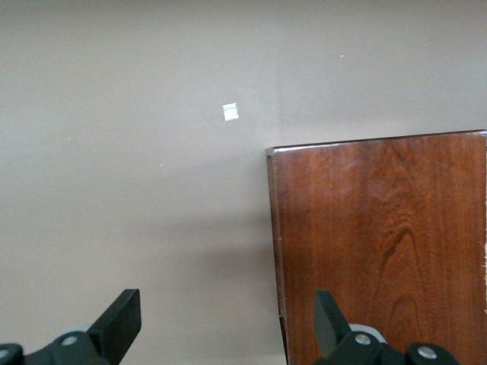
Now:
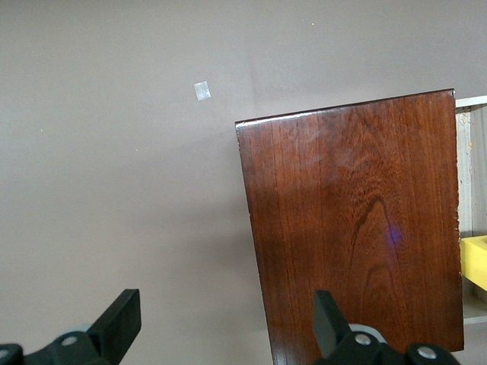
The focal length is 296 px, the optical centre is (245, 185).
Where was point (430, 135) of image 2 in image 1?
[461, 173]
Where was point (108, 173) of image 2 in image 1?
[131, 185]
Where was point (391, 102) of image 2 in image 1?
[425, 138]
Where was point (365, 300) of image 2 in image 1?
[389, 332]
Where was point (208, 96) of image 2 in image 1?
[236, 117]
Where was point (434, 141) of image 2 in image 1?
[465, 179]
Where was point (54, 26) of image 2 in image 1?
[93, 41]
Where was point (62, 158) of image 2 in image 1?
[87, 167]
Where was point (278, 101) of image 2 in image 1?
[303, 127]
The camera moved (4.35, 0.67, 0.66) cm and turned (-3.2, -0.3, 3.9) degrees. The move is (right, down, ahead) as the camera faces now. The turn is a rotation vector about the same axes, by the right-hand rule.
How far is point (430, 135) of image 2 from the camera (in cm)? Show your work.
Match in image 1: (461, 173)
Lens distortion: small
Without the rotation = (461, 173) rotated by (3.2, 0.3, -3.9) degrees = (463, 141)
Disparity in x = 463 - 430 = 33 px
Pixels from centre = 463 - 245 = 218 px
Depth = (focal length · move right - pixels from centre · move ahead) / disparity = (296 · 4.35 - 218 · 0.66) / 33 = (1287.6 - 143.88) / 33 = 1143.72 / 33 = 34.7 cm
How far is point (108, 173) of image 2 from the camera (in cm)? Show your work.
Match in image 1: (131, 185)
Lens distortion: small
Without the rotation = (131, 185) rotated by (3.2, 0.3, -3.9) degrees = (132, 176)
Disparity in x = 132 - 108 = 24 px
Pixels from centre = 132 - 245 = -113 px
Depth = (focal length · move right - pixels from centre · move ahead) / disparity = (296 · 4.35 - (-113) · 0.66) / 24 = (1287.6 - (-74.58)) / 24 = 1362.18 / 24 = 56.8 cm
